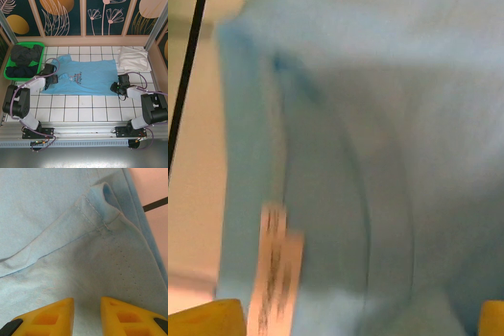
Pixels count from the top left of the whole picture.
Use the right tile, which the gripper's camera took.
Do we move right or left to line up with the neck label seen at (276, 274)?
Left.
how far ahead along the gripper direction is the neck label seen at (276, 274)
Approx. 4.1 cm.
